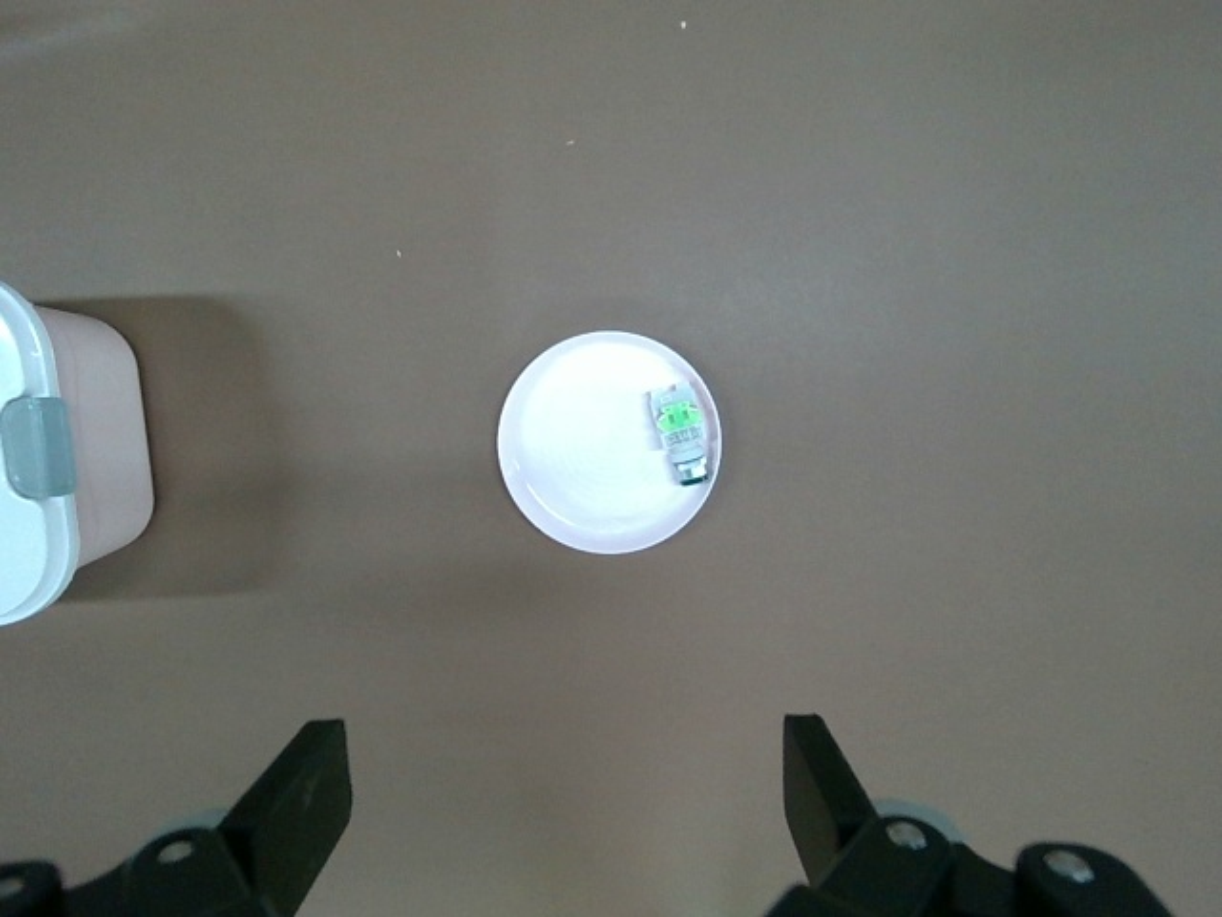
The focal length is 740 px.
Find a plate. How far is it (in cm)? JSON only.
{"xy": [587, 472], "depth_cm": 62.2}
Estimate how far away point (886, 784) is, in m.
0.661
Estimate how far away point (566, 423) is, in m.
0.618
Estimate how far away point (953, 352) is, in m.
0.614
